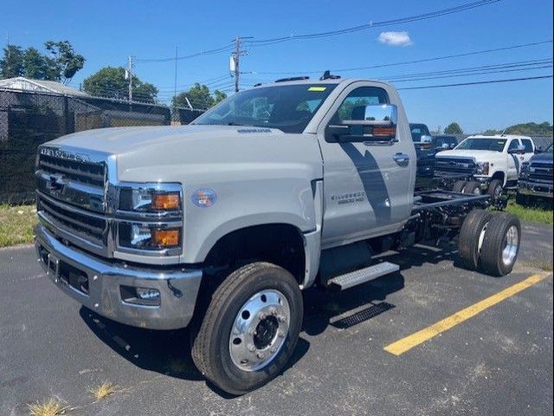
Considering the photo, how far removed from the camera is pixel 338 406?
3.13 metres

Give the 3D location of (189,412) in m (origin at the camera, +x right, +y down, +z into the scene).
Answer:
(-0.57, 1.31, 3.04)

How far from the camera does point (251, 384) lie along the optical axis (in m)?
3.26

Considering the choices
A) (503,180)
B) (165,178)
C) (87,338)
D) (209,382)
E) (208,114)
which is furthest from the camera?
(503,180)

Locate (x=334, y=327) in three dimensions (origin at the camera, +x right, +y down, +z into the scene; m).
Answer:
(0.54, 1.11, 4.40)

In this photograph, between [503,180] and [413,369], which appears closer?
[413,369]

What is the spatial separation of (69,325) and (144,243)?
79.7 inches

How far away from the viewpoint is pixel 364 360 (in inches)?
149

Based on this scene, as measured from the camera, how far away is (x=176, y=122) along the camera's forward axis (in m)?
11.7

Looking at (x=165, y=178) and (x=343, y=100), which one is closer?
(x=165, y=178)

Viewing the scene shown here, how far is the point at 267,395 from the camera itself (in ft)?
10.7

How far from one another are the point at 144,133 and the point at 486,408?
3.00 m

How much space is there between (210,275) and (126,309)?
60 cm

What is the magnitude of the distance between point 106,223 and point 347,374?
2.07m

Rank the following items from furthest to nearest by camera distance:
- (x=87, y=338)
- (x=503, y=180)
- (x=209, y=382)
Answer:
(x=503, y=180)
(x=87, y=338)
(x=209, y=382)

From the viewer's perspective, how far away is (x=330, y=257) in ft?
13.5

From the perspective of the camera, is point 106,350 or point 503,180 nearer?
point 106,350

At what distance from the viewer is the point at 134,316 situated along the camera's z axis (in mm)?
2867

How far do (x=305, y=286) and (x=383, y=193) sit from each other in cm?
137

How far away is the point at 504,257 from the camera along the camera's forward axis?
20.3 feet

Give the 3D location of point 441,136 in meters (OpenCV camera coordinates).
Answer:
(7.09, -3.09, 20.39)

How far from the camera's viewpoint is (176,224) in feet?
9.06

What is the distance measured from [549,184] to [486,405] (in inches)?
82.7
